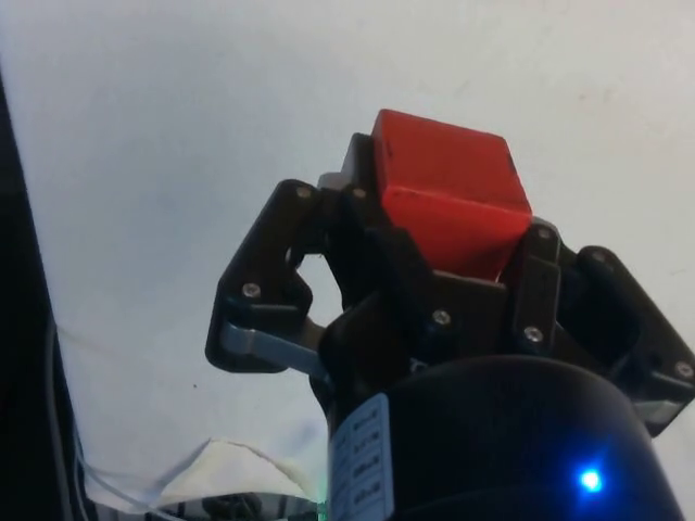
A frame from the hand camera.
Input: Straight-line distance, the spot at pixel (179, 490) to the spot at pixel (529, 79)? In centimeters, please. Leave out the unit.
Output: 56.6
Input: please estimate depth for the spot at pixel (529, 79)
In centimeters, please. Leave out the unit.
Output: 44.6
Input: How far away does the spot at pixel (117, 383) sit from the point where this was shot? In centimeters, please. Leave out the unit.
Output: 64.8
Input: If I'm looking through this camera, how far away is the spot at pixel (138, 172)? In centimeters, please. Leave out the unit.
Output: 49.0
